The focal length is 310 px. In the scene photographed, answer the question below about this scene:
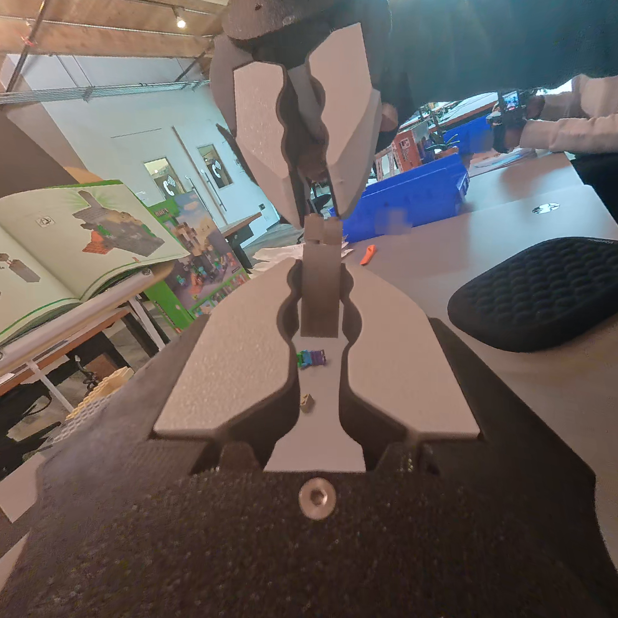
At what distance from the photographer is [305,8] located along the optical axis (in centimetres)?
13.8

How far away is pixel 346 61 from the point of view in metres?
0.13

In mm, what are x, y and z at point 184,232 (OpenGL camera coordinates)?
(-263, 169, -659)

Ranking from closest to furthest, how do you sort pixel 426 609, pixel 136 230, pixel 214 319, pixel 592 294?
pixel 426 609 < pixel 214 319 < pixel 592 294 < pixel 136 230

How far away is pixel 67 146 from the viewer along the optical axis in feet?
13.20

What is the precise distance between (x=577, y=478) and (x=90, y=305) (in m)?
0.52

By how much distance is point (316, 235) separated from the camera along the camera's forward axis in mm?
124

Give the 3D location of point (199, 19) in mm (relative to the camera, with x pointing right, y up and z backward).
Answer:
(-1644, 4355, -4357)

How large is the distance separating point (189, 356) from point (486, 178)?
0.91 m

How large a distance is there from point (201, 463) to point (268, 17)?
0.634 ft

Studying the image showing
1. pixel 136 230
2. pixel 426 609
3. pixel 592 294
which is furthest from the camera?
pixel 136 230

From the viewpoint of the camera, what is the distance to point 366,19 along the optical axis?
130 mm

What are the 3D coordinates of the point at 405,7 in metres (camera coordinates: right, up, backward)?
(0.068, 0.212, -0.197)

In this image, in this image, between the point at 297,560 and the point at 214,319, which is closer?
the point at 297,560

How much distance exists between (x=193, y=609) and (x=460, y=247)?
527 mm

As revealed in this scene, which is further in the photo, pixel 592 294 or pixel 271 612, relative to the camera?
pixel 592 294

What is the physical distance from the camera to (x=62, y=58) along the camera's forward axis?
3.90 meters

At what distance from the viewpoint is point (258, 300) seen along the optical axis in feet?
0.33

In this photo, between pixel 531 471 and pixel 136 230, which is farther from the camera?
pixel 136 230

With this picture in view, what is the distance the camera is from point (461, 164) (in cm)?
69.4

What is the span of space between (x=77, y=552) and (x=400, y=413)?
0.06 metres

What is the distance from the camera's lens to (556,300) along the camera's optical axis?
0.871ft

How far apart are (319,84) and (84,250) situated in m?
0.43
